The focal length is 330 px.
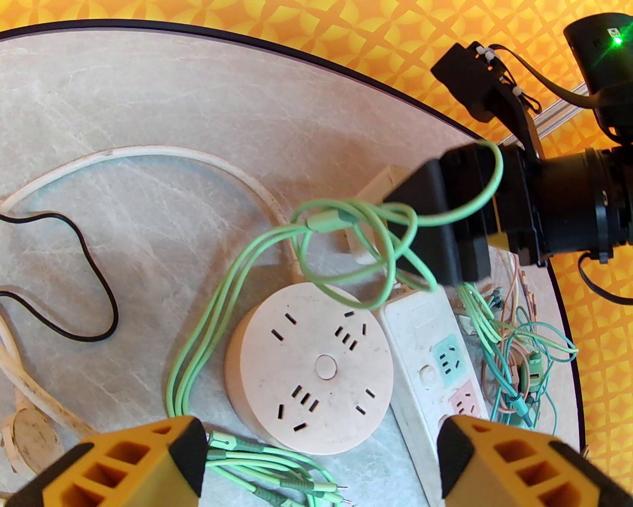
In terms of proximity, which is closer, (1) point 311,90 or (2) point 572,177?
(2) point 572,177

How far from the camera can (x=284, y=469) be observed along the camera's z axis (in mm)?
166

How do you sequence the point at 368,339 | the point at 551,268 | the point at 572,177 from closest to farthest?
the point at 572,177 → the point at 368,339 → the point at 551,268

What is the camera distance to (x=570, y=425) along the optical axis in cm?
39.7

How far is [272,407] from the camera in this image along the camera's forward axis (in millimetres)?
154

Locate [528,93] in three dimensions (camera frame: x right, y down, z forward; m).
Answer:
(0.426, -0.340, 0.474)

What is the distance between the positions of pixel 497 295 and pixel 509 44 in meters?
0.41

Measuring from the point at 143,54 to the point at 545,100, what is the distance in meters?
0.72

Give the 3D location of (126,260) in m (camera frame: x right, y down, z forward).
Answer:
(-0.109, -0.003, 0.170)

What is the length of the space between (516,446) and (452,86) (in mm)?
198

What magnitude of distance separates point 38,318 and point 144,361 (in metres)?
0.07

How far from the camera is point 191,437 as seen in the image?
0.08 metres

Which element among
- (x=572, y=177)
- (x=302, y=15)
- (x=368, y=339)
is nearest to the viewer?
(x=572, y=177)

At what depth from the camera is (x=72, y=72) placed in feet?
0.60

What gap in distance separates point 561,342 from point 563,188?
495 mm

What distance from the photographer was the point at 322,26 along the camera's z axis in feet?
1.10

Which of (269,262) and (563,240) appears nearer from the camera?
(563,240)

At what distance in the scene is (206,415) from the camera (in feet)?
0.53

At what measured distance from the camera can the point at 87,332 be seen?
5.67 inches

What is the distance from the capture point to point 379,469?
0.657 ft

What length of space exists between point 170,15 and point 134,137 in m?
0.21

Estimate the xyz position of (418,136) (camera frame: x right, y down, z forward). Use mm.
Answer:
(143, -175, 411)
